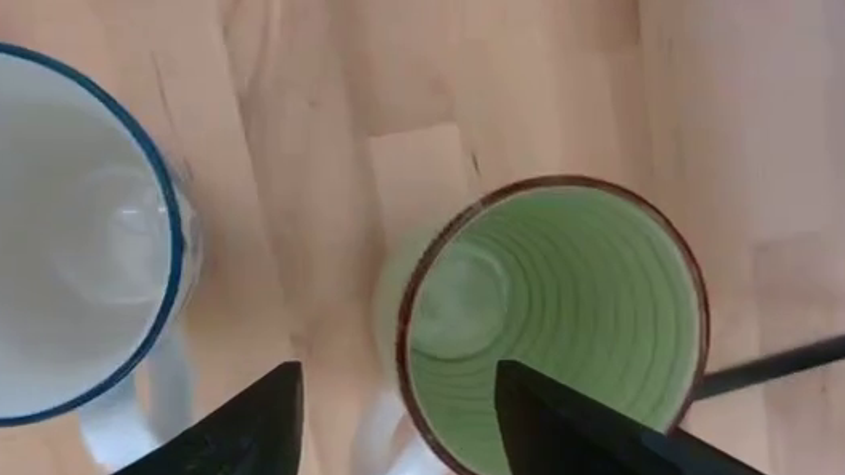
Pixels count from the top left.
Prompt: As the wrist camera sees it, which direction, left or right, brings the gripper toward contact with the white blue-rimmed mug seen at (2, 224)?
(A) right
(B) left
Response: (B) left

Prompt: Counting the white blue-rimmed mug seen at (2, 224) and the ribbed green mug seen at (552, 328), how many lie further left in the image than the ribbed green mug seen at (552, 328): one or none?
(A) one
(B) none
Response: (A) one

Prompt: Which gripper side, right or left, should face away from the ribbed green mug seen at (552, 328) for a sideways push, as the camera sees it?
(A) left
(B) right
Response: (A) left

